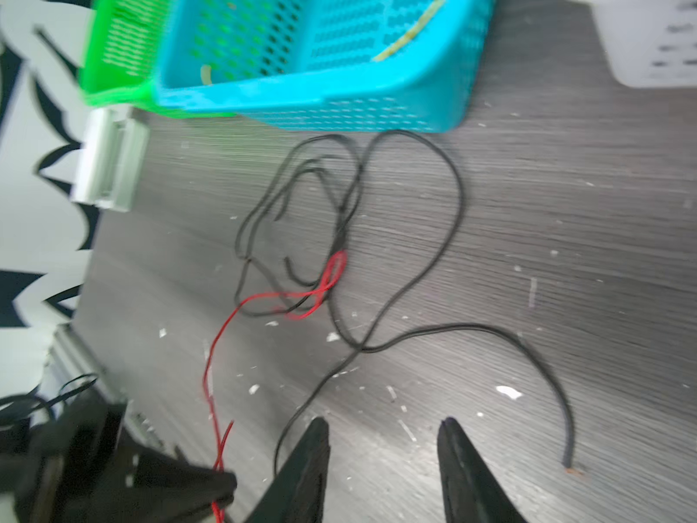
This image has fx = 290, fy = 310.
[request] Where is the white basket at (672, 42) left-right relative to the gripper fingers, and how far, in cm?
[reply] 11.3cm right
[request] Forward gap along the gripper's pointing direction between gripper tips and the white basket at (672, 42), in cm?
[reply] 8.1cm
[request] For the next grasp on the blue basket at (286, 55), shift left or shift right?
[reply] left
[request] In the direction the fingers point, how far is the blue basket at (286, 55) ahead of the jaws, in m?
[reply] 0.281m
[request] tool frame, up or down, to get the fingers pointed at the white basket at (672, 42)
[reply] up
